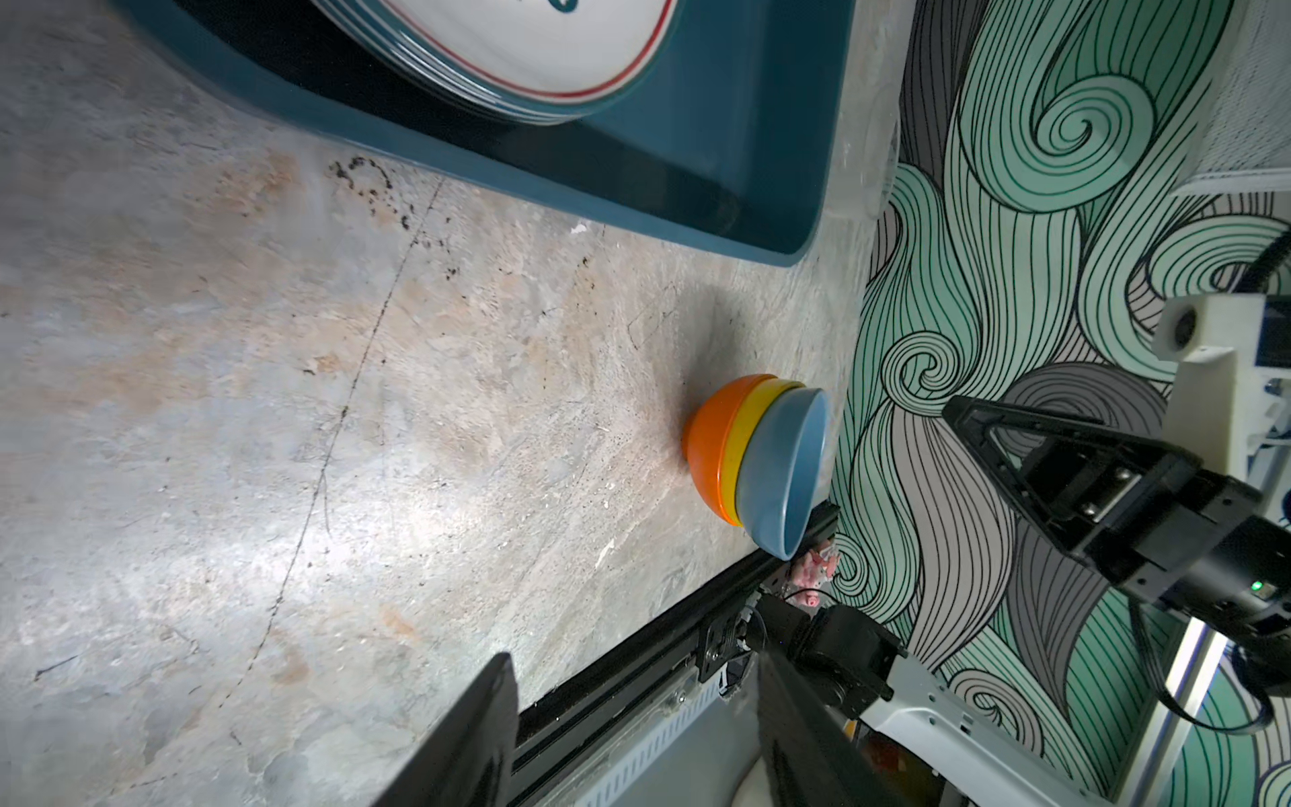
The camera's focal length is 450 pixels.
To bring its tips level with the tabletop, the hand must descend 15.7 cm.
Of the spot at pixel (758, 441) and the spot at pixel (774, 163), the spot at pixel (774, 163) is lower.
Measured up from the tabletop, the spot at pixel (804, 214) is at 6.5 cm.
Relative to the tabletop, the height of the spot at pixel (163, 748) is 0.0 cm.
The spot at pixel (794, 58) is 4.1 cm above the tabletop.
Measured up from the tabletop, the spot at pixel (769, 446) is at 8.7 cm.
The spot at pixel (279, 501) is 0.0 cm above the tabletop.
